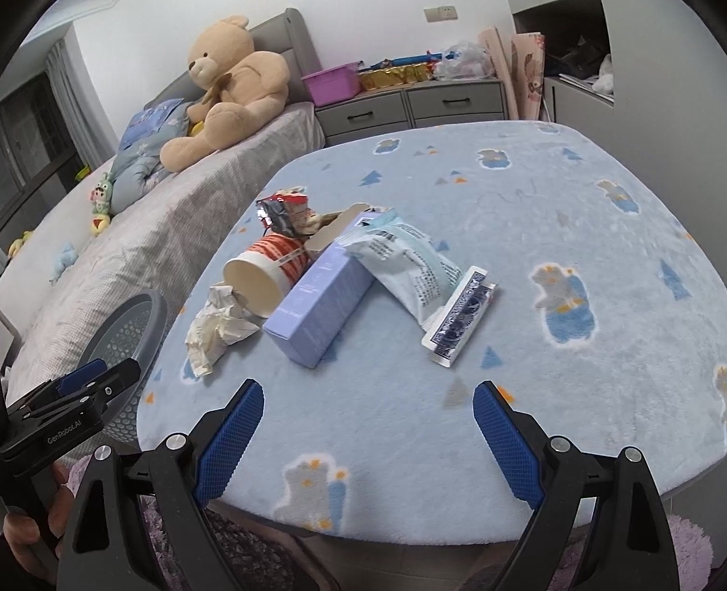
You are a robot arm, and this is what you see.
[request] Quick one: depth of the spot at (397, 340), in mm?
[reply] roughly 219 millimeters
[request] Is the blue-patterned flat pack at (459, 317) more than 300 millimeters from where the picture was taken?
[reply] no
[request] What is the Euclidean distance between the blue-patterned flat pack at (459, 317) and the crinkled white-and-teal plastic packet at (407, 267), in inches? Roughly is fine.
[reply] roughly 2 inches
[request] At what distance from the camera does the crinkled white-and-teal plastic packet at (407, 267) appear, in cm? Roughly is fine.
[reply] roughly 22 centimeters
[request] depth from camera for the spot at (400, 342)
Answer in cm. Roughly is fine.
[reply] roughly 22 centimeters
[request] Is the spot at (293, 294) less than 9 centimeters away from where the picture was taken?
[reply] no
